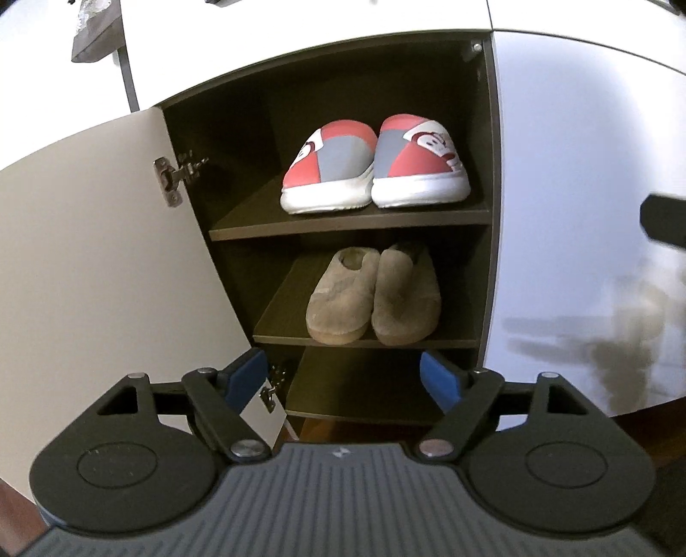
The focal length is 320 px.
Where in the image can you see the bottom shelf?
(364,385)

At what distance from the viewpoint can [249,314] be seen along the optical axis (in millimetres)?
501

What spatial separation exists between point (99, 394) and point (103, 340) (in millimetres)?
55

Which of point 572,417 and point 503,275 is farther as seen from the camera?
point 503,275

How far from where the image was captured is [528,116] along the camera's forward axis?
0.676 feet

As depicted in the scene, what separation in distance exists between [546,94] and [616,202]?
0.127m

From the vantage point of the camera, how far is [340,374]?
0.667 meters

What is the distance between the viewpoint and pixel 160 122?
0.295 m

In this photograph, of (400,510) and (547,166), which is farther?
(547,166)

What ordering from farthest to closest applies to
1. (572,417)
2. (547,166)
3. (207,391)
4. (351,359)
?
(351,359) → (547,166) → (207,391) → (572,417)

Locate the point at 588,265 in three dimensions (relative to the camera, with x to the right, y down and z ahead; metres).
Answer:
(0.250, -0.019, 0.263)

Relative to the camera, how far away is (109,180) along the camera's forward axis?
0.799 feet

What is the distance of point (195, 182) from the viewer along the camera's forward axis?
0.368m

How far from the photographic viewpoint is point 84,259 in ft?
0.735

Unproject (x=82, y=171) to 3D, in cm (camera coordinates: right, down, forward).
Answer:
(-25.0, -10.6, 21.1)

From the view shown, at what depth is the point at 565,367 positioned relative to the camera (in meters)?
0.345

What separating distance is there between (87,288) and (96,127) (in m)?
0.160

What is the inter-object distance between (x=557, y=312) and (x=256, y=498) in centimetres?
36.0
